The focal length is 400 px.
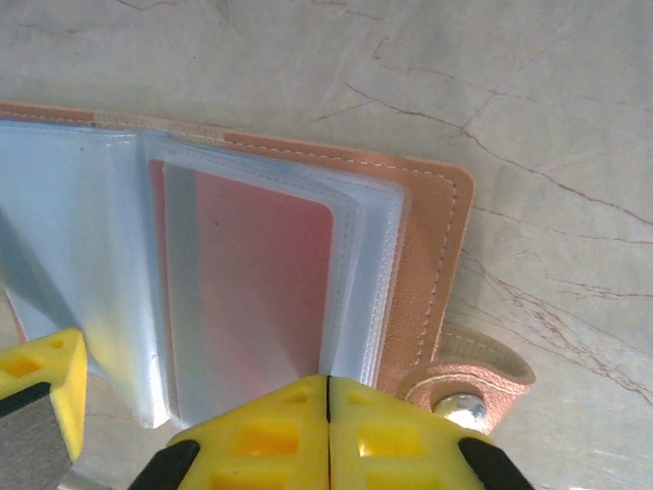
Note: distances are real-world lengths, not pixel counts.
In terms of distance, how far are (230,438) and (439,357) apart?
5.9cm

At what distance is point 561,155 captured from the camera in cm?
8.1

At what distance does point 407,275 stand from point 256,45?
0.065 m

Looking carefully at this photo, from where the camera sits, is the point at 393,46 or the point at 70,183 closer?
the point at 393,46

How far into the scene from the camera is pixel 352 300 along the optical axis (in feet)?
0.309

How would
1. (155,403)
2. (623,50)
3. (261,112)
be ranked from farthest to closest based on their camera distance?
(155,403) > (261,112) > (623,50)

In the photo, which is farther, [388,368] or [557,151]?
[388,368]

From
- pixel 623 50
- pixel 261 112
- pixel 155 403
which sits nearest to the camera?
pixel 623 50

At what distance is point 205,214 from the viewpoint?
0.106m

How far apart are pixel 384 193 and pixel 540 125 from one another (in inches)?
1.34

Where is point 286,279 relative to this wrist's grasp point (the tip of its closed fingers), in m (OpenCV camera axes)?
(-0.010, -0.027, 0.007)

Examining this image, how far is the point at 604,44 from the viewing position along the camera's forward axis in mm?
73

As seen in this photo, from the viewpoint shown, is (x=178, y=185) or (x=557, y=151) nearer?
(x=557, y=151)

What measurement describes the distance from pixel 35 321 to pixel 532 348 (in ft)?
0.550

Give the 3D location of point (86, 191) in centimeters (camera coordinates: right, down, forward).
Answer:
(-6.3, -1.5, 10.6)

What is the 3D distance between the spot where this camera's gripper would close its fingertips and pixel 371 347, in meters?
0.016

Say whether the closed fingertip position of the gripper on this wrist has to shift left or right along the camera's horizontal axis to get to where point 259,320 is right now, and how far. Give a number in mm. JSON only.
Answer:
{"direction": "left", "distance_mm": 18}

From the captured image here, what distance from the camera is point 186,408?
13.5 cm

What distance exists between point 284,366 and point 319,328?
0.062ft

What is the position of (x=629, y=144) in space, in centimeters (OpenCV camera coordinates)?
(5.9, -2.0, 7.7)

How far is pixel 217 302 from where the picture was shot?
11.3cm

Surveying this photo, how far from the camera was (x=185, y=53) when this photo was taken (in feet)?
0.331

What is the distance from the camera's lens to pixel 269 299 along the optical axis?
4.09 inches

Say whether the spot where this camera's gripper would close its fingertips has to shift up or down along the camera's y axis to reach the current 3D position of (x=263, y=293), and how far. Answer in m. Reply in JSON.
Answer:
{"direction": "up", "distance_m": 0.023}

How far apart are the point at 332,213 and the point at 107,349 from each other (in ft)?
0.297

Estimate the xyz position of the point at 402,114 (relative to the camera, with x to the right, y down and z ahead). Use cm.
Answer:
(1.8, -2.9, 8.9)

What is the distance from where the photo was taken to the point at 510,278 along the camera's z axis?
94mm
